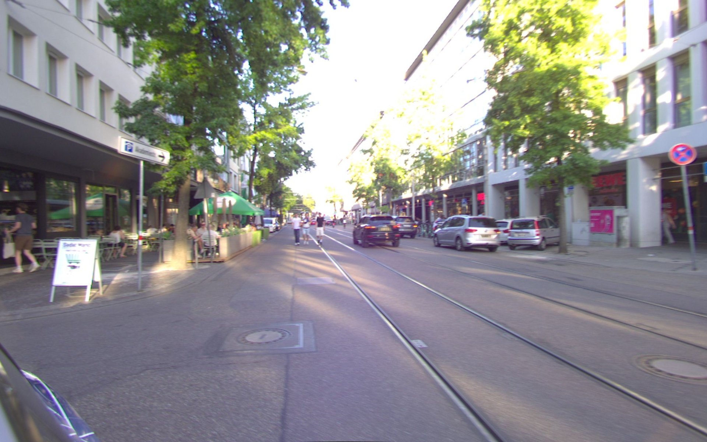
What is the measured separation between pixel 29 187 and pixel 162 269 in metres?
5.74

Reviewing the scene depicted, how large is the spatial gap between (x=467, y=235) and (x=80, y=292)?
13670mm

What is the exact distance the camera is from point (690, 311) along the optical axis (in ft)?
19.1

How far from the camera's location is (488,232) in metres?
16.0

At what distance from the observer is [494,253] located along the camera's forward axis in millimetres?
16525

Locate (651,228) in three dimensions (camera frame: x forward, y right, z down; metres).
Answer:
(15.73, 13.01, 0.38)

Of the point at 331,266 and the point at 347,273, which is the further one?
the point at 331,266

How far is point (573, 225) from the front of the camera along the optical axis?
18.6 meters

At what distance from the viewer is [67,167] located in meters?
13.1

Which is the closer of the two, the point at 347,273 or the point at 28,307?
the point at 28,307

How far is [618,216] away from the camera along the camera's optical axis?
16.1 metres

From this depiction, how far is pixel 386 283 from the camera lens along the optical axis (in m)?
8.90

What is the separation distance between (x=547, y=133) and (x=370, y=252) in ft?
28.9

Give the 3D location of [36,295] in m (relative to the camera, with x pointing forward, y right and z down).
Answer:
(7.79, -6.60, 1.56)

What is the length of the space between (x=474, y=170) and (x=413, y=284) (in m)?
24.8

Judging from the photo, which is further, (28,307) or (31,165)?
(31,165)

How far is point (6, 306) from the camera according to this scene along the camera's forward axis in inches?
270

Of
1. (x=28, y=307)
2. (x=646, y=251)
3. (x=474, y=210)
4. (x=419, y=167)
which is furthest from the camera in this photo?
(x=474, y=210)

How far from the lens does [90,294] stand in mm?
7894

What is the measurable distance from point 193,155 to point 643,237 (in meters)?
18.2

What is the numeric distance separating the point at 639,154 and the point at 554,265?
7.94m

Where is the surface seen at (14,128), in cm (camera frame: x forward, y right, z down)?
(807, -733, -195)

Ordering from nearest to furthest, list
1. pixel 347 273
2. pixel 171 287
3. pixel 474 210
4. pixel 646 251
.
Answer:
pixel 171 287 < pixel 347 273 < pixel 646 251 < pixel 474 210
